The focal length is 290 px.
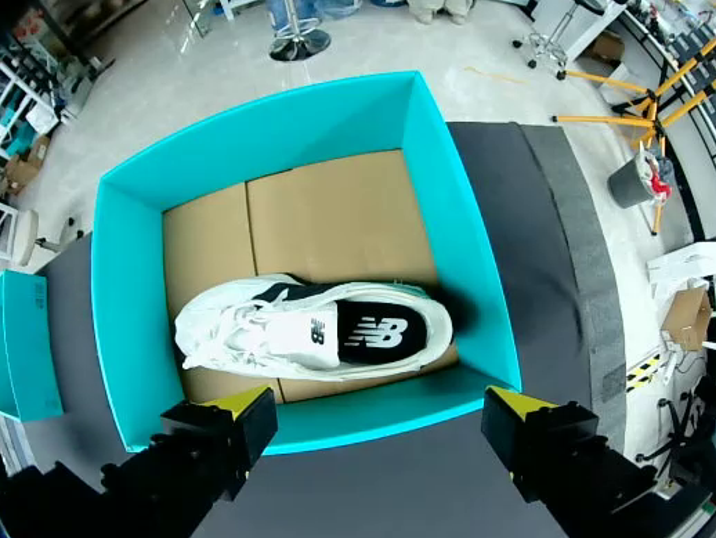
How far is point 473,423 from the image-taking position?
303 mm

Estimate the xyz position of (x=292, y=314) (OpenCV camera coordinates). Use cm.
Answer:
(-5.5, 3.7, 23.6)

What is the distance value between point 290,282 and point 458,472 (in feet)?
1.034

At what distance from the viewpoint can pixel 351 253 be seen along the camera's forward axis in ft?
1.105

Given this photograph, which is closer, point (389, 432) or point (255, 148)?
point (389, 432)

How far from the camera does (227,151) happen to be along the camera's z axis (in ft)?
0.922

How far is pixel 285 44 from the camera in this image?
1.329 meters

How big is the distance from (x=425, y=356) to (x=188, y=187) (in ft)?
1.122

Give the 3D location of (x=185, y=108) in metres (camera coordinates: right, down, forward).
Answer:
(-1.070, -0.988, 1.354)

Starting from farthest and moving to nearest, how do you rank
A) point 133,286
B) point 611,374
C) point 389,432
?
point 611,374 > point 133,286 > point 389,432

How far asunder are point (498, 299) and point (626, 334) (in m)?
1.551

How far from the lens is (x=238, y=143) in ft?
0.900

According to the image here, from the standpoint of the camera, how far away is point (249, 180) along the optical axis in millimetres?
357

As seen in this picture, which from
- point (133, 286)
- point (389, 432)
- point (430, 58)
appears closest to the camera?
point (389, 432)

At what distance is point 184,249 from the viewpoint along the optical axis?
0.345 m

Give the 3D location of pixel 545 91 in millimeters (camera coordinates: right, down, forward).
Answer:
(1136, -1144, 1292)

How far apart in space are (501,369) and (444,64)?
1.758 meters

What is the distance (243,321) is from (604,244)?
506 millimetres

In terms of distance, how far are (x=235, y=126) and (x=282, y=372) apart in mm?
236

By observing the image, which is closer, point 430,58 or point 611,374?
point 611,374

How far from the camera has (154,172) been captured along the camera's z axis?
0.860 feet

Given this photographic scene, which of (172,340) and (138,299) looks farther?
(172,340)

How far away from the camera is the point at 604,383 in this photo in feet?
0.984
